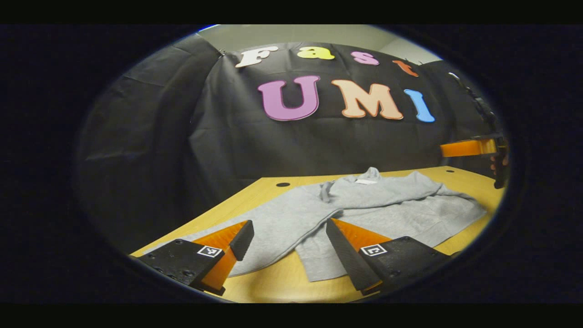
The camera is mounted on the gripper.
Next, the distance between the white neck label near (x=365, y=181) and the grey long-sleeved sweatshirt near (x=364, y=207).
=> 21.2 centimetres
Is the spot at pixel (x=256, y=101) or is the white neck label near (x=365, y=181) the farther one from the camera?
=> The spot at pixel (x=256, y=101)
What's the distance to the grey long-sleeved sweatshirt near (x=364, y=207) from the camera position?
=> 26.5 centimetres
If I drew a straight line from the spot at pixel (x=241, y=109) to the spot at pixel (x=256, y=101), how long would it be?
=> 8.3 centimetres
